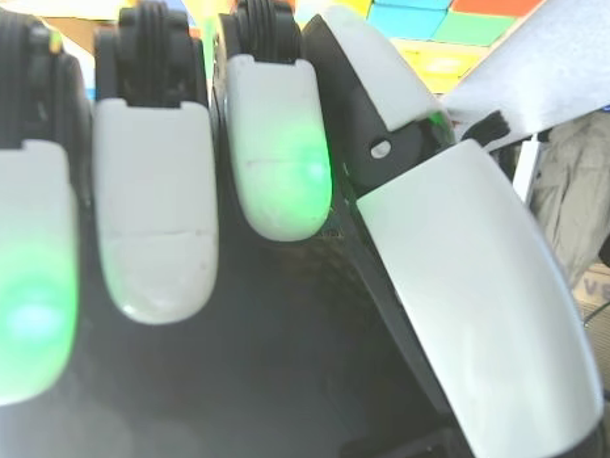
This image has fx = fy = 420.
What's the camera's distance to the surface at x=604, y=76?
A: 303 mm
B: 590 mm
A
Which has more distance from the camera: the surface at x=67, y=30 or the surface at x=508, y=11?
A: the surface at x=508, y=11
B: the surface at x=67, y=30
B
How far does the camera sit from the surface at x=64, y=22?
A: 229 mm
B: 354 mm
A
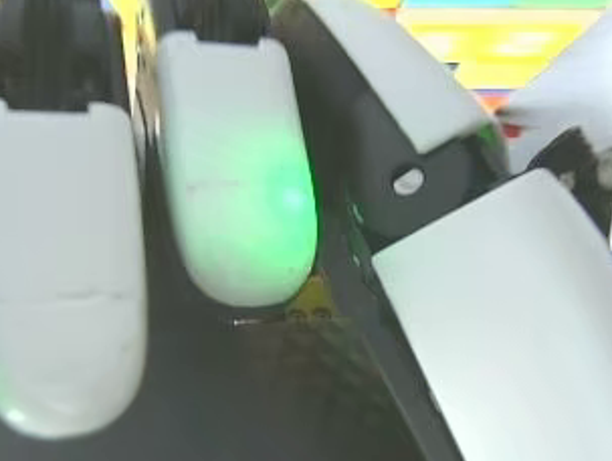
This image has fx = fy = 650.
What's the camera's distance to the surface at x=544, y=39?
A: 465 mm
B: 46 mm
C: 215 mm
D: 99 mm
C
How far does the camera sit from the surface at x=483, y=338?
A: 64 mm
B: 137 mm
A
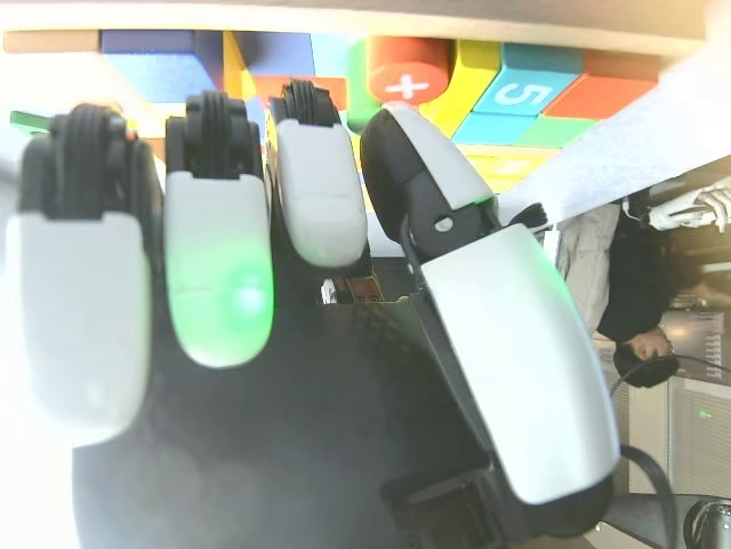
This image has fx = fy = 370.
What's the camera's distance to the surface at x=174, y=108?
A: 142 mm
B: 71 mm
A
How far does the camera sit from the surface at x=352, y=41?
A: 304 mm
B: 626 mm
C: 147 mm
C
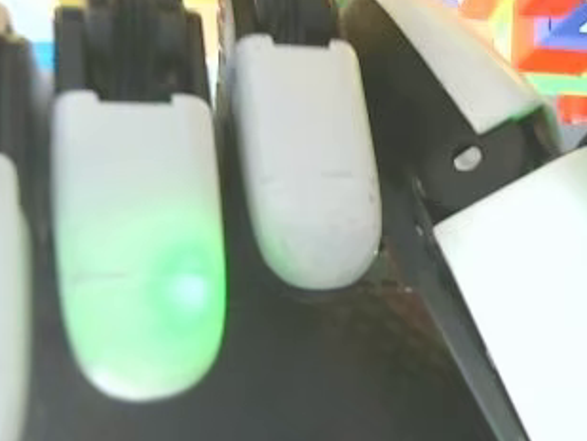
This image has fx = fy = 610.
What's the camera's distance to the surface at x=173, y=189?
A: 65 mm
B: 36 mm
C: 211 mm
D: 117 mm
A
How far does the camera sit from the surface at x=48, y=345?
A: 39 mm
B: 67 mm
B
